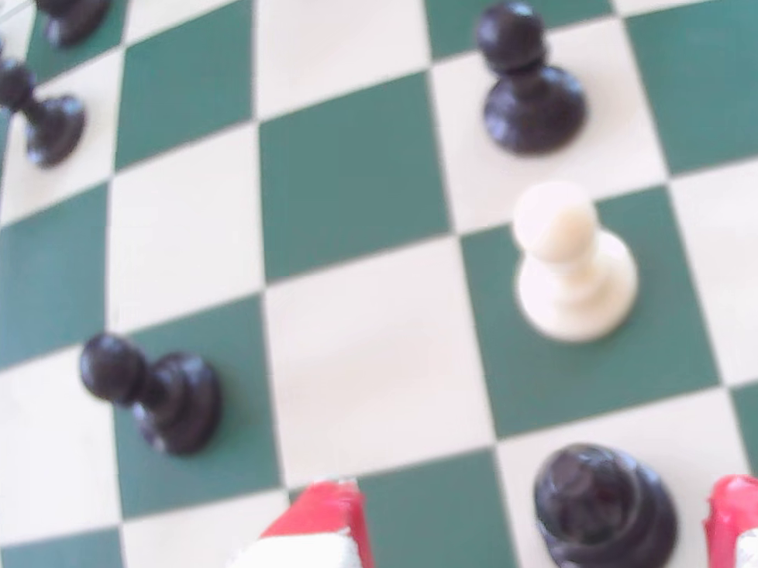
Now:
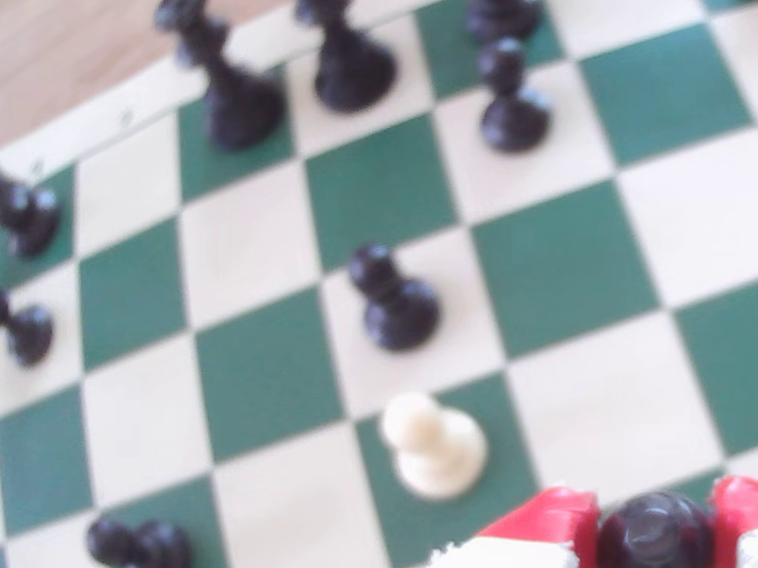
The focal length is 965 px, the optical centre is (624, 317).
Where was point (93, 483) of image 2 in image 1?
[108, 303]
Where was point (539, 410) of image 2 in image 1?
[705, 241]
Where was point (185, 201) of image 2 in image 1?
out of view
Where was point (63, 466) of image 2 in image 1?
[75, 282]
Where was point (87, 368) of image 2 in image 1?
[120, 165]
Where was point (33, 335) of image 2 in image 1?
[59, 127]
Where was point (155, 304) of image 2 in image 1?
[214, 92]
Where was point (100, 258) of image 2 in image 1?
[152, 42]
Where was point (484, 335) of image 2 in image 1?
[640, 142]
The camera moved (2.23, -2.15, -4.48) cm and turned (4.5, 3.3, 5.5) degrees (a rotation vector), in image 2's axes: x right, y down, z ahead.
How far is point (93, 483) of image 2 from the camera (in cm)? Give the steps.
Match in image 1: (108, 303)
Lens distortion: too large to triangulate
Estimated depth: about 20.5 cm
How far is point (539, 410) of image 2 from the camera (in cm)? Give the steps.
Match in image 1: (705, 241)
Lens distortion: small
Without the rotation = (705, 241) rotated by (-4.5, -3.3, -5.5) degrees = (645, 312)
Disparity in x = 645 - 539 = 106 px
Pixels from centre = 645 - 624 = 21 px
Depth = (focal length * move right - pixels from centre * move ahead) / disparity = (965 * 2.23 - 21 * (-4.48)) / 106 = (2151.95 - (-94.08)) / 106 = 2246.03 / 106 = 21.2 cm
